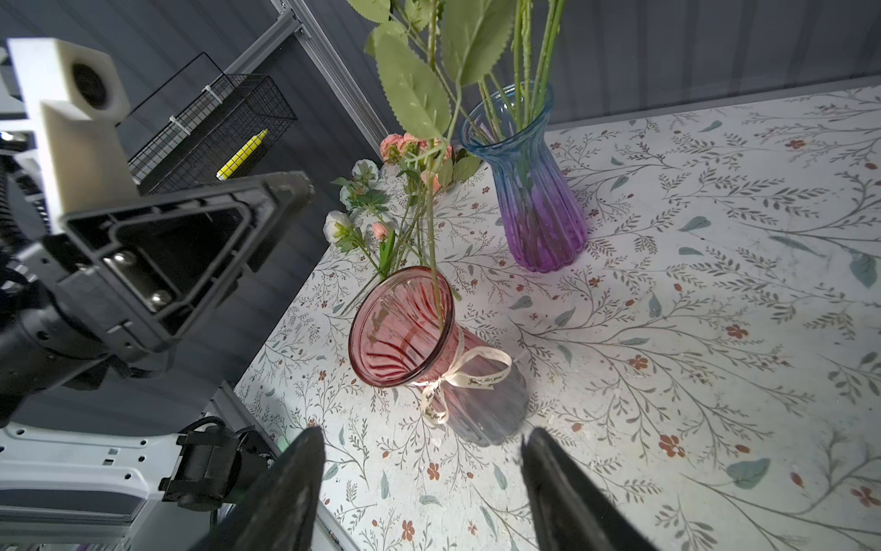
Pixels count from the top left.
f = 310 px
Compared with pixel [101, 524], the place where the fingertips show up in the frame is higher.
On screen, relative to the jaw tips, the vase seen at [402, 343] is higher.
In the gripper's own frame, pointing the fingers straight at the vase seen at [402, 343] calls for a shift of 1.8 centimeters to the left and 10.3 centimeters down.
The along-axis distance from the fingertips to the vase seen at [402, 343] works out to 17.0 centimeters.
